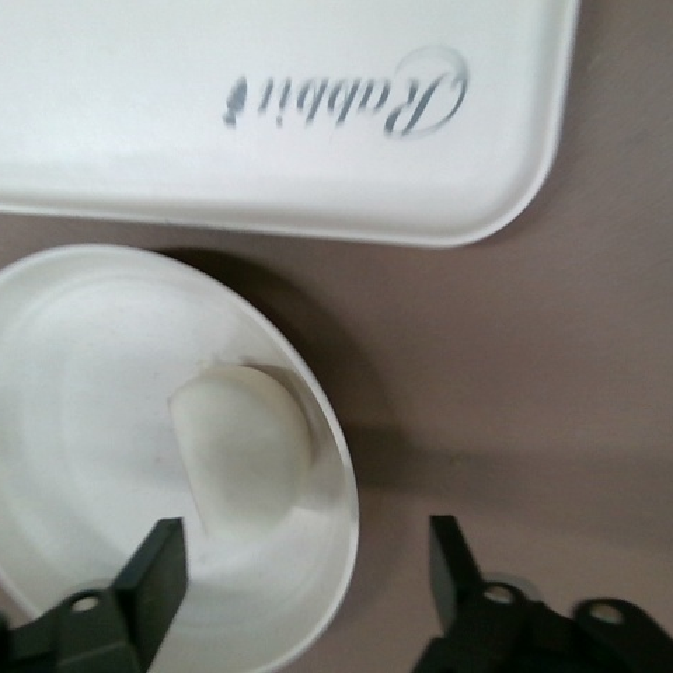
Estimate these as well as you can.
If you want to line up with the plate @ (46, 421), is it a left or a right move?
Left.
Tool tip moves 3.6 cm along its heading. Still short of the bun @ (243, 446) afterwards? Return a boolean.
True
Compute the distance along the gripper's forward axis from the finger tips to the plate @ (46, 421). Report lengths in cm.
9.6 cm.
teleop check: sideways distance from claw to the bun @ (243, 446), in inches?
1.2 in to the left.
